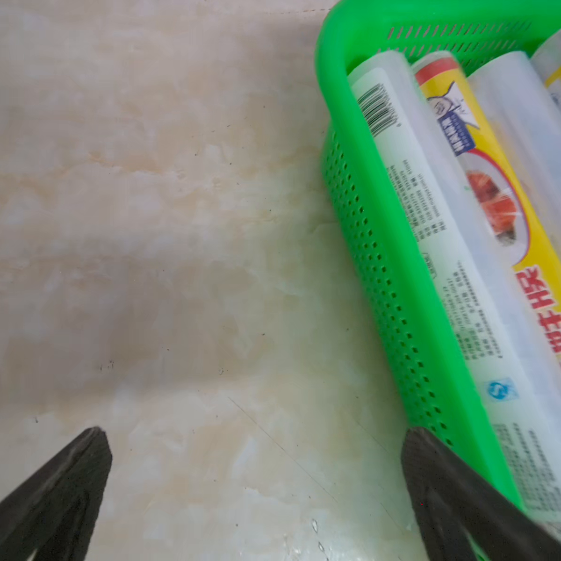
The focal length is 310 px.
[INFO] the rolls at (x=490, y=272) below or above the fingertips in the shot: above
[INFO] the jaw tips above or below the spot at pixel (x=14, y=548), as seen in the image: above
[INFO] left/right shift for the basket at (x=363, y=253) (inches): 3 right
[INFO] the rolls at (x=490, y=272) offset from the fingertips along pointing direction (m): 0.07
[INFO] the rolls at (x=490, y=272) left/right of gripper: right
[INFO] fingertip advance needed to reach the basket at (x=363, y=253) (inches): 5
